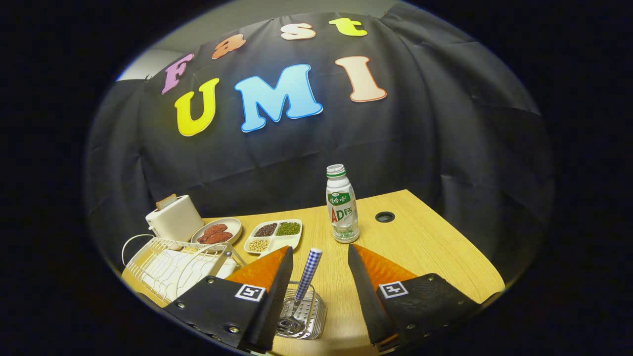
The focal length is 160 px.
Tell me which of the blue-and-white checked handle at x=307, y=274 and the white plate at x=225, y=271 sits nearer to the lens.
the blue-and-white checked handle

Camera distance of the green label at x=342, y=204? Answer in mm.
approx. 311mm

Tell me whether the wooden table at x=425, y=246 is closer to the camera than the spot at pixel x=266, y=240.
yes

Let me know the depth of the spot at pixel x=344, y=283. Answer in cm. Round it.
approx. 23cm

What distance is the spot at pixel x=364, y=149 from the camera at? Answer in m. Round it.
approx. 0.62m

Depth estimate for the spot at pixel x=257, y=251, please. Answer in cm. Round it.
approx. 34cm

